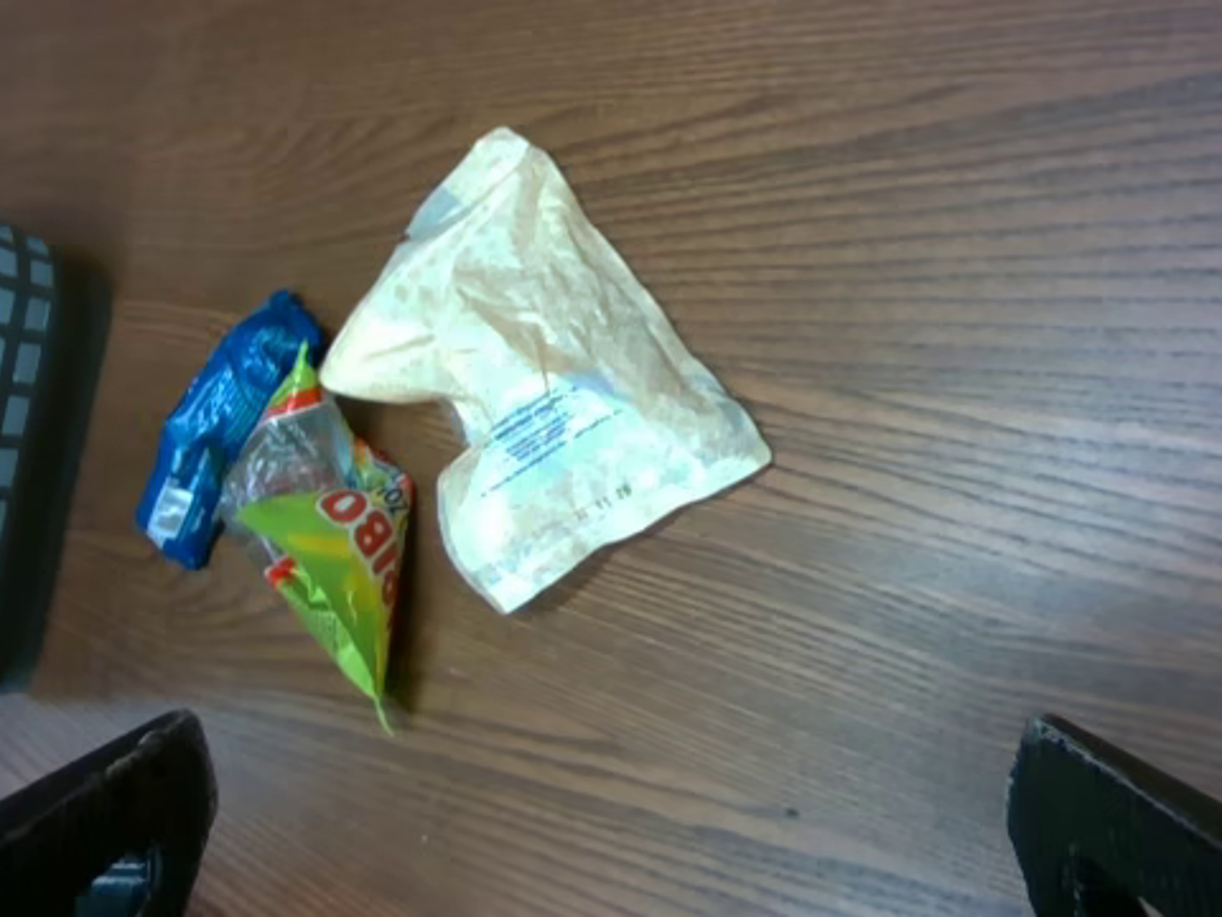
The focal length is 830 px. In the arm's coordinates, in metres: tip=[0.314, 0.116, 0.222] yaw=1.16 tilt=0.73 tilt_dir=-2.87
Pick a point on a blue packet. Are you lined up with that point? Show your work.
Blue packet: at (215, 416)
Where the gripper would land if lowered vertically: (925, 618)
Offset right in the picture ≈ -0.359 m
Offset up in the picture ≈ 0.096 m
Picture right, in the arm's axes = (cos(yaw), sin(yaw)) = (cos(1.16), sin(1.16)) = (0.399, 0.917)
Picture up, in the arm's axes = (-sin(yaw), cos(yaw)) = (-0.917, 0.399)
Move = offset right * picture right + offset up * picture up = -0.359 * (0.399, 0.917) + 0.096 * (-0.917, 0.399) = (-0.231, -0.291) m
Target = tip + move = (0.314, 0.116) + (-0.231, -0.291) = (0.083, -0.175) m
Distance to move = sqrt((-0.231)^2 + (-0.291)^2) = 0.372 m
Lined up (within 0.02 m)? 0.372 >= 0.02, so no
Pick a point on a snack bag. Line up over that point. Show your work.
Snack bag: at (316, 497)
Where the gripper would land if lowered vertically: (925, 618)
Offset right in the picture ≈ -0.261 m
Offset up in the picture ≈ 0.048 m
Picture right, in the arm's axes = (cos(yaw), sin(yaw)) = (cos(1.16), sin(1.16)) = (0.399, 0.917)
Picture up, in the arm's axes = (-sin(yaw), cos(yaw)) = (-0.917, 0.399)
Move = offset right * picture right + offset up * picture up = -0.261 * (0.399, 0.917) + 0.048 * (-0.917, 0.399) = (-0.148, -0.220) m
Target = tip + move = (0.314, 0.116) + (-0.148, -0.220) = (0.166, -0.104) m
Distance to move = sqrt((-0.148)^2 + (-0.220)^2) = 0.265 m
Lined up already (within 0.02 m)? 0.265 >= 0.02, so no
